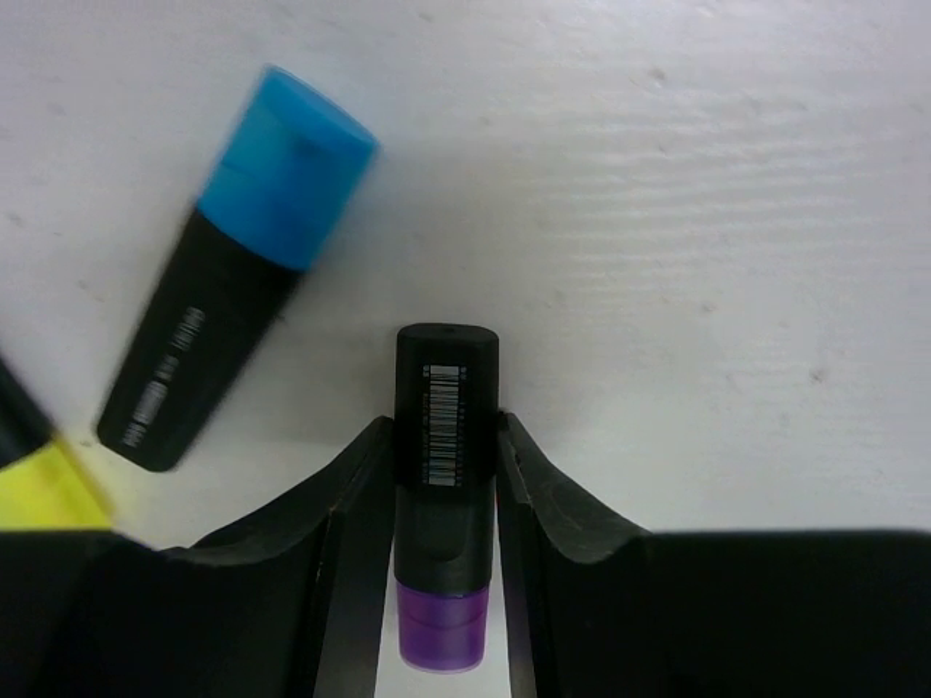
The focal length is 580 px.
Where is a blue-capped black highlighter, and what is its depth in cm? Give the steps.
Position in the image: (296, 159)
Edge pixels: (175, 249), (282, 305)
Span in the image = √((282 − 175)² + (305 − 249)²) = 121 px
True span ≈ 2.5 cm
Depth = focal length × true span ÷ span in the image = 580 × 2.5 ÷ 121 = 12.0 cm
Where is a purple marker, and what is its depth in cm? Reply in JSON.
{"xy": [447, 362], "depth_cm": 13.0}
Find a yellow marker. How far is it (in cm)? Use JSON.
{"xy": [47, 490], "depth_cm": 15.0}
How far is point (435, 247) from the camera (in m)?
0.131
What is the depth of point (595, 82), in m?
0.116
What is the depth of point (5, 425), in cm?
14.4
